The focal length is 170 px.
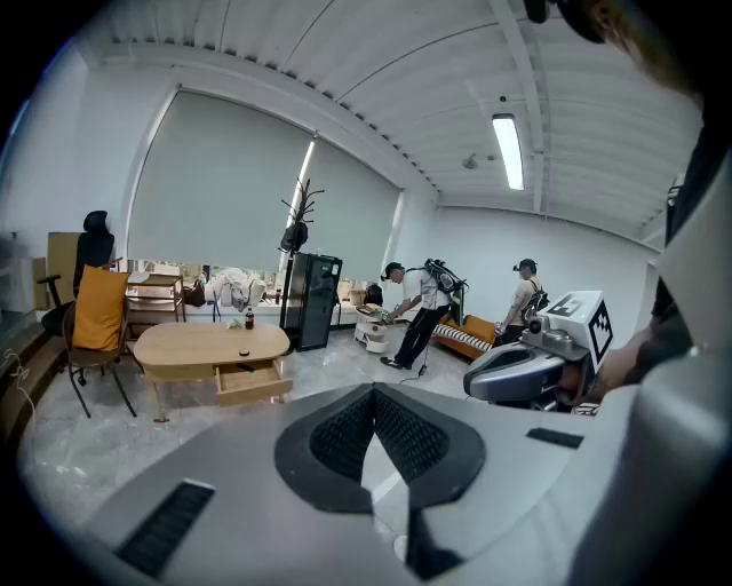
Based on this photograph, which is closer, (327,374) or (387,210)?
(327,374)

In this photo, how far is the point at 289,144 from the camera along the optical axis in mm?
1541

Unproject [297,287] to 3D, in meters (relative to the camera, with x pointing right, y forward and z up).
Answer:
(-0.725, 1.677, 0.067)

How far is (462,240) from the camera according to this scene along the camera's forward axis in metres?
3.019

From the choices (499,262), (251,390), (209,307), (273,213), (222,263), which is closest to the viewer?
(251,390)

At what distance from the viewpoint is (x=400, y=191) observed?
112.67 inches

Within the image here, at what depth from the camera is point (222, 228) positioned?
142.7cm

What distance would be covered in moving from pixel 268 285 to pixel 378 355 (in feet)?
5.438

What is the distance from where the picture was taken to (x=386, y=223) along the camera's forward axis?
285.6 cm

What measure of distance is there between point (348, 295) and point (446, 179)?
2690 mm

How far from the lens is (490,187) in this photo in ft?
7.377

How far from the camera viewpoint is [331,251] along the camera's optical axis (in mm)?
2321

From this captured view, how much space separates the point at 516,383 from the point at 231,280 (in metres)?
2.090

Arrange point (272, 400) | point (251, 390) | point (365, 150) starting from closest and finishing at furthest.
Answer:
1. point (251, 390)
2. point (272, 400)
3. point (365, 150)

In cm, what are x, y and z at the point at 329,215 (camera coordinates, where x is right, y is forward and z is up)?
(-52.2, 214.8, 104.9)

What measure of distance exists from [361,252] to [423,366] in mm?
1887

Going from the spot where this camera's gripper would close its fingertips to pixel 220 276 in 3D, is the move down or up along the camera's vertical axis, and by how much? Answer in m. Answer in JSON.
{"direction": "up", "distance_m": 0.246}

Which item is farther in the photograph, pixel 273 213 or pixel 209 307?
pixel 273 213

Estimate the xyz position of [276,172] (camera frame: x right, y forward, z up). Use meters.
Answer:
(-1.057, 1.580, 1.391)

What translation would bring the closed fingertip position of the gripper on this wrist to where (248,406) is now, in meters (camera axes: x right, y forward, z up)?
(-0.848, 0.822, -0.732)

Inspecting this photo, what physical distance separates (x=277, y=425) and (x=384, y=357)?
2082mm

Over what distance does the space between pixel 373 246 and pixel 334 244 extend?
2.451 ft

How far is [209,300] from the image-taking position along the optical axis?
139.4 centimetres

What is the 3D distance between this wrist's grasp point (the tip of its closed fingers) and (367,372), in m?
1.809

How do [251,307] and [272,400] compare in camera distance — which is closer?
[272,400]

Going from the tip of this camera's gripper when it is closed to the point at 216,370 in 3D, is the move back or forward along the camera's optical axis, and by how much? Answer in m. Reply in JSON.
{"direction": "forward", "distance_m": 0.589}

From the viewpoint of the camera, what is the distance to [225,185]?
130.5 centimetres
